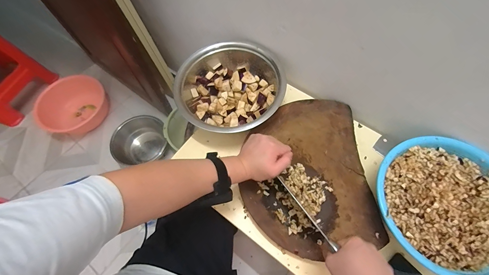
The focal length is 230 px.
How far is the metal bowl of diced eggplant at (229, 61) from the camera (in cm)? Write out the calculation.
Edge pixels: (172, 85), (287, 85)
Real span ≈ 31.4 cm
Span in pixels = 287 - 172 = 115 px
Depth = focal length · real span / span in pixels = 230 · 31.4 / 115 = 62.8 cm
